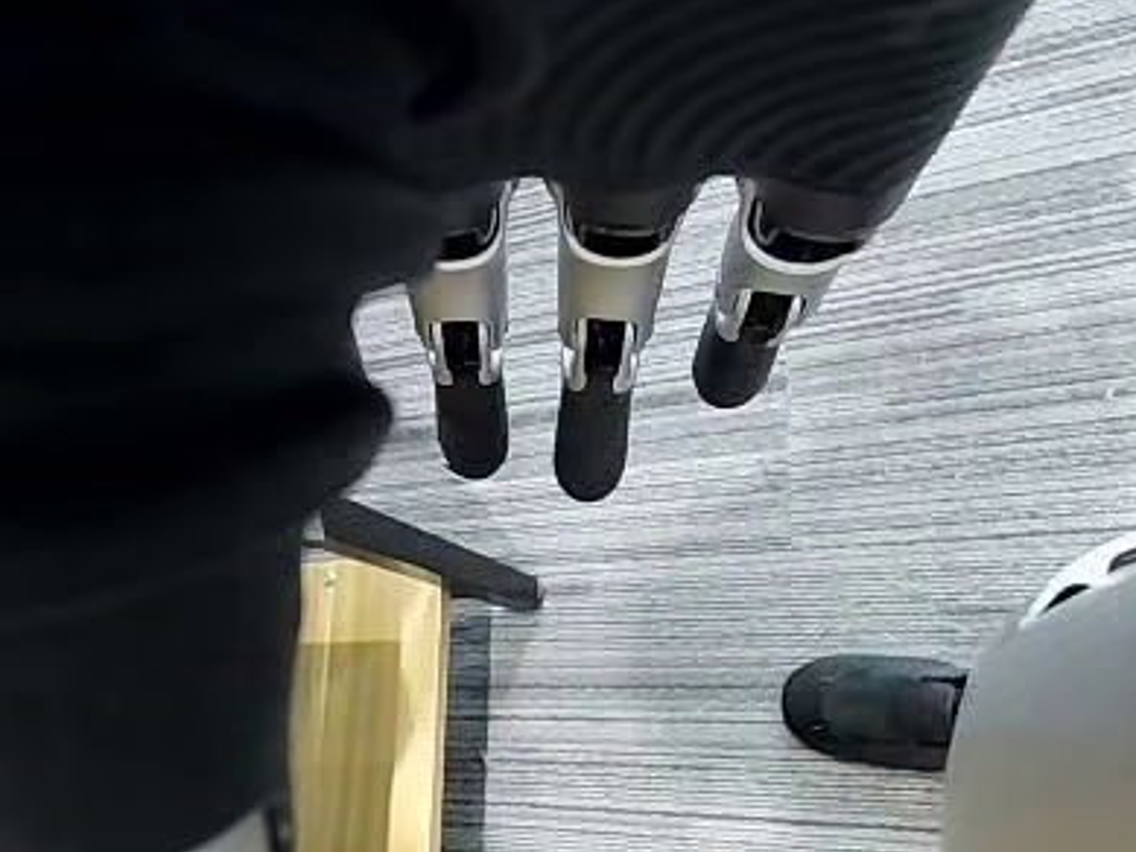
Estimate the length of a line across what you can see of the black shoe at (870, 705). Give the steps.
Real size: about 6.1 cm
Endpoints: (862, 760), (879, 656)
Size in pixels = sqrt((879 - 862)^2 + (760 - 656)^2) = 105 px
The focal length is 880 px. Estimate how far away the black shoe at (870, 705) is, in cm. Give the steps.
Distance = focal length * real size / size in pixels = 880 * 6.1 / 105 = 51.1 cm
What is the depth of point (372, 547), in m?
0.473
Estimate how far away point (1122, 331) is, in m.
0.517
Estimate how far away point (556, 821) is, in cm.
60.3
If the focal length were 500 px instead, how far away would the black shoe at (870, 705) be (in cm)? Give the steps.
Distance = focal length * real size / size in pixels = 500 * 6.1 / 105 = 29.0 cm
